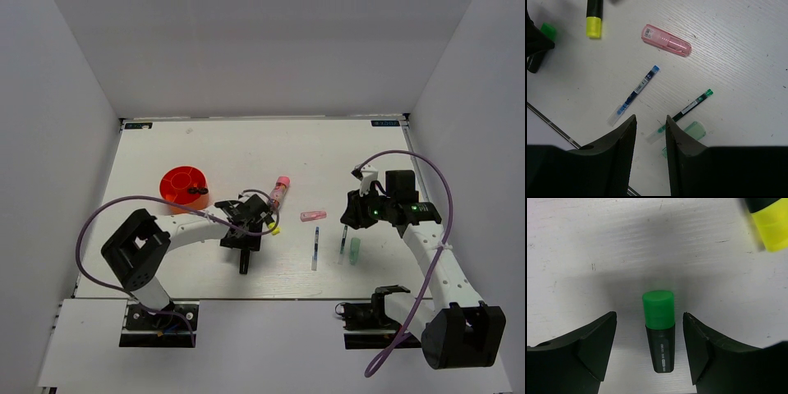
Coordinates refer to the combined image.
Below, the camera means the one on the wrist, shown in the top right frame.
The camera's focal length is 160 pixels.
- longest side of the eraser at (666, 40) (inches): 3.4
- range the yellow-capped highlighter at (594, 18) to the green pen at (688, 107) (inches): 8.9
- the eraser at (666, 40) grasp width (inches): 1.0
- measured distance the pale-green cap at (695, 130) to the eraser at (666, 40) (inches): 6.0
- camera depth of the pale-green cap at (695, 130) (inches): 10.1
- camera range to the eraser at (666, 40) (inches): 10.0
